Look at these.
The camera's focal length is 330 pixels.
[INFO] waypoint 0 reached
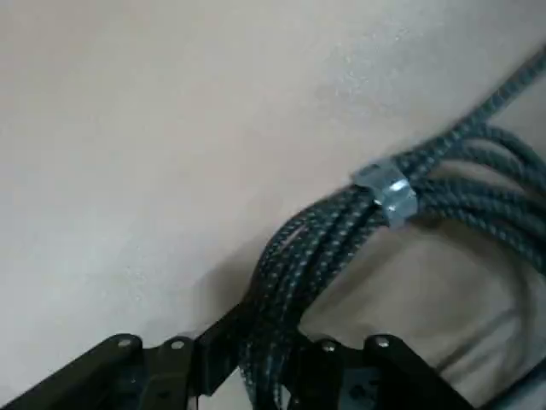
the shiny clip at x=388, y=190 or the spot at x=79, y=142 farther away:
spot at x=79, y=142
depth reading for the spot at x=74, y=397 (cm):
8
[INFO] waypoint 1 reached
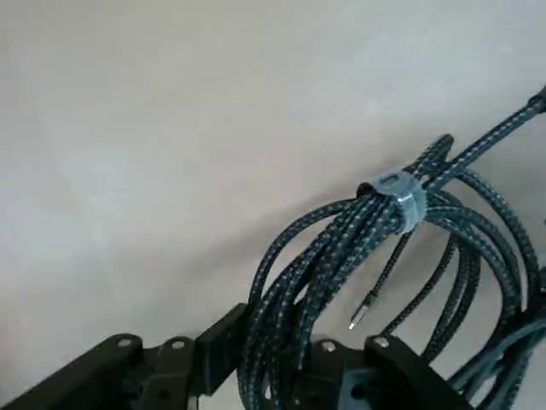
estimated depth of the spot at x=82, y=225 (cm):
28
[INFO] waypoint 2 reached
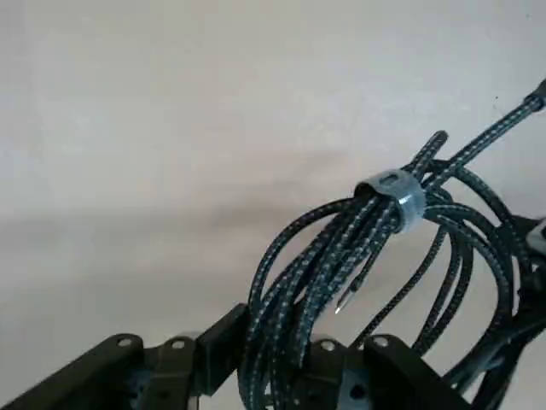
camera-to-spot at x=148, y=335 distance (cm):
32
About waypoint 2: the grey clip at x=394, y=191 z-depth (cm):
12
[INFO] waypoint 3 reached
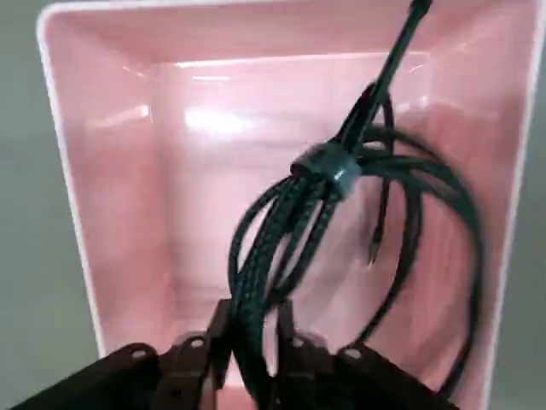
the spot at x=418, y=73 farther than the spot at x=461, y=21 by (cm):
5
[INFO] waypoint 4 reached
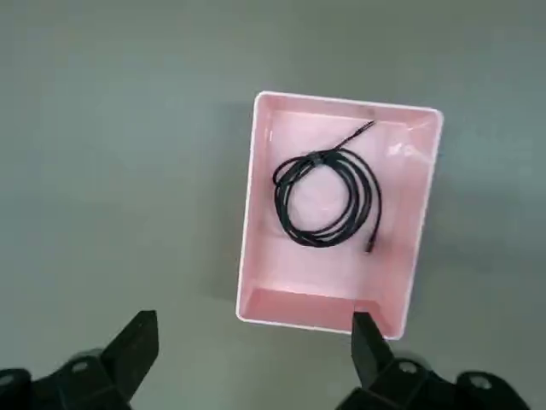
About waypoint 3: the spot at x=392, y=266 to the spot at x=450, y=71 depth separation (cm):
6
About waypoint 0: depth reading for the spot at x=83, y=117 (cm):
14
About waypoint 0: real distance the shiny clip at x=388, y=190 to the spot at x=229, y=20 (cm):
9
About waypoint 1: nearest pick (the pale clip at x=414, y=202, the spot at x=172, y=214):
pale clip at x=414, y=202
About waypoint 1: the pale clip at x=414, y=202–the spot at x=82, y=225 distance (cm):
27
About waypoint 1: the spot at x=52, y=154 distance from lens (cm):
27
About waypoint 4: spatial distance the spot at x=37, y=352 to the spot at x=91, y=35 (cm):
56
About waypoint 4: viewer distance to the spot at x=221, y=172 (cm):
53
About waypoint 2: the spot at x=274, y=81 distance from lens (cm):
30
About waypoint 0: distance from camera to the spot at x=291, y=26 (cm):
13
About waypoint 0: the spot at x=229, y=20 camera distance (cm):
13
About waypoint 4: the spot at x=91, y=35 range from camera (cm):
51
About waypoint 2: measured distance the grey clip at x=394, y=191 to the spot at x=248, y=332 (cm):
7
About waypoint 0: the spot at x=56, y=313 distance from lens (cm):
16
